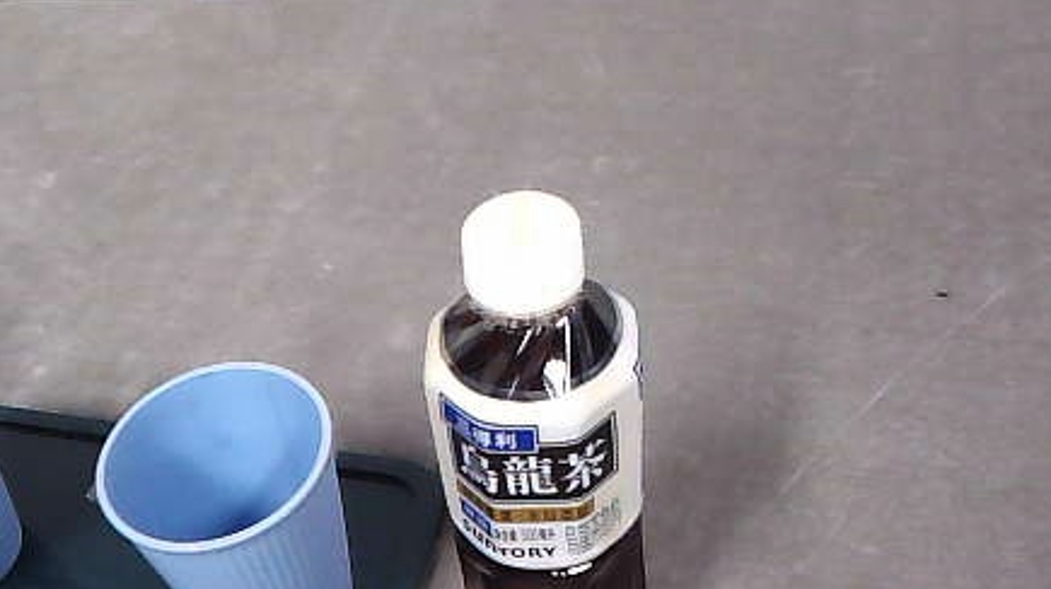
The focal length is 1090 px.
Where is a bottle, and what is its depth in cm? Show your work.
Location: (532, 375)
Opposite edges: (437, 454), (640, 450)
Size in pixels = √((640 − 437)² + (454 − 450)²) = 203 px
True size ≈ 5.7 cm
Depth = focal length × true size ÷ size in pixels = 1090 × 5.7 ÷ 203 = 30.6 cm
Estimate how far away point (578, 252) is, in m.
0.271
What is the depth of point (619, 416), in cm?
29.1
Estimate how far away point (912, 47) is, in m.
0.622
